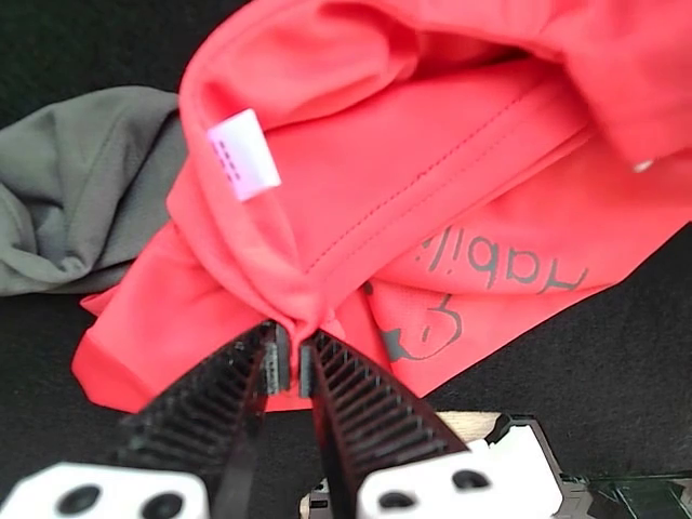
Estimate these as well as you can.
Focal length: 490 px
Operator: Say the depth of the grey shirt near 75,194.
(1) 7 inches (2) 10 inches
Robot: (1)
Operator: How far does the camera sit from the spot at 205,406?
(1) 8 inches (2) 11 inches (3) 5 inches (4) 4 inches
Robot: (4)
Operator: Tell me the distance from the viewpoint to the spot at 278,344.
(1) 3 inches (2) 5 inches
Robot: (2)
Operator: How far is the spot at 12,396 away from the spot at 161,92?
(1) 7 inches (2) 13 inches
Robot: (1)
Operator: I'm wondering how far the spot at 404,395 is from the grey shirt near 75,194.
(1) 6 inches (2) 3 inches (3) 11 inches (4) 22 inches
Robot: (1)
Operator: What is the depth value of the spot at 43,228?
(1) 4 inches (2) 2 inches (3) 7 inches (4) 1 inch
Robot: (3)
Operator: Let me know the depth of the spot at 12,396.
(1) 3 inches (2) 6 inches (3) 10 inches
Robot: (3)
